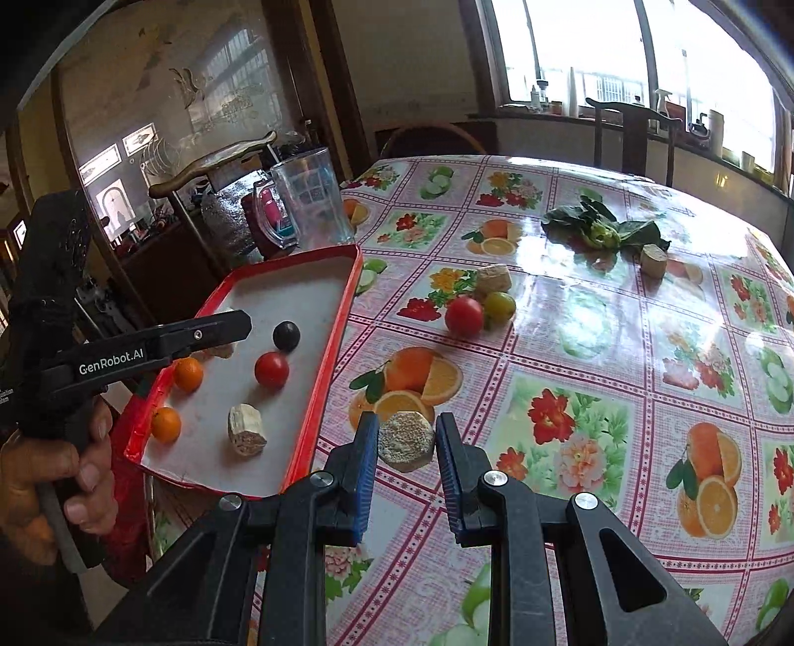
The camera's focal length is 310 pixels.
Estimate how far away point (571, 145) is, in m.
1.09
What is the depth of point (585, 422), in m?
0.17
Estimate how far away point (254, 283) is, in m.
0.39
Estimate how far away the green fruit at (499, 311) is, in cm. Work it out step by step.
Actual size ≈ 2.8 cm
Endpoints: (499, 291), (499, 324)
Size in pixels = 324 − 291 = 33 px
Distance from the camera = focal length × actual size ÷ size in pixels = 310 × 2.8 ÷ 33 = 26.3 cm
